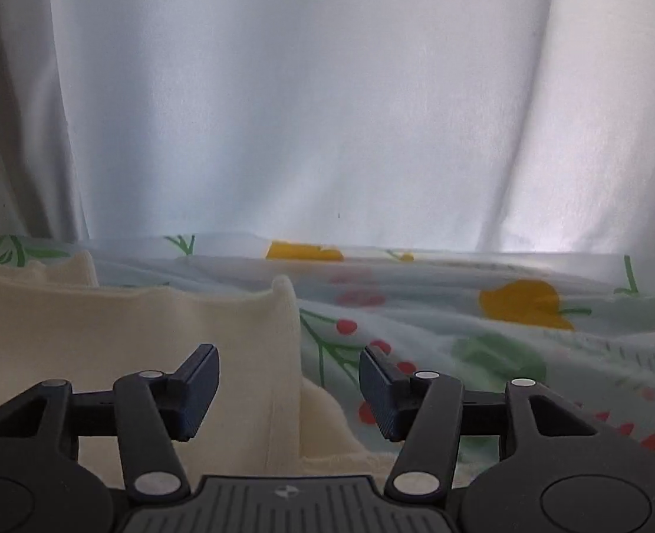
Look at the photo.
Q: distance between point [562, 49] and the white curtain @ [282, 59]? Around 7.2 inches
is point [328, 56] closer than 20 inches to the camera Yes
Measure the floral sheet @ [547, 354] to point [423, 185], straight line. Around 6.0 inches
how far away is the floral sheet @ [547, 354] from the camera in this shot Around 8.8 inches
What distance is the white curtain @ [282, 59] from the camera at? Around 9.9 inches
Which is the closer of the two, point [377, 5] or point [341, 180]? Point [377, 5]
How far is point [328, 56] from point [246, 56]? Around 2.0 inches
